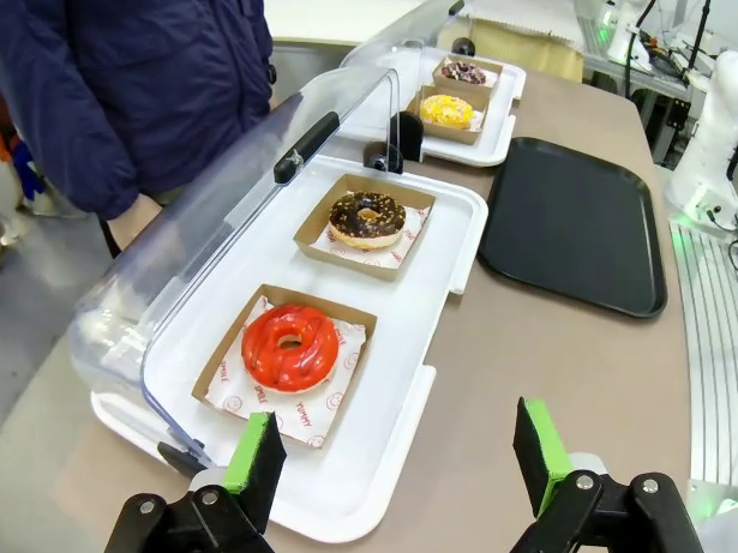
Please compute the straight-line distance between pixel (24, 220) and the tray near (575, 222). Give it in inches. 112.4 in
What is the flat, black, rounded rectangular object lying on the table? It is an empty serving tray.
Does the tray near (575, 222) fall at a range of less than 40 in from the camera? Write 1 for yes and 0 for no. 1
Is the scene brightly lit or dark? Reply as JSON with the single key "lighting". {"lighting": "bright"}
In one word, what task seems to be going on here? Serving
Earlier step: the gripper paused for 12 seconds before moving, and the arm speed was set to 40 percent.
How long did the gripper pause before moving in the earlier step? It paused for 12 seconds.
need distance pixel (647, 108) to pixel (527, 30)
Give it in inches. 33.2 in
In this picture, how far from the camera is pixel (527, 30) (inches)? 54.9 in
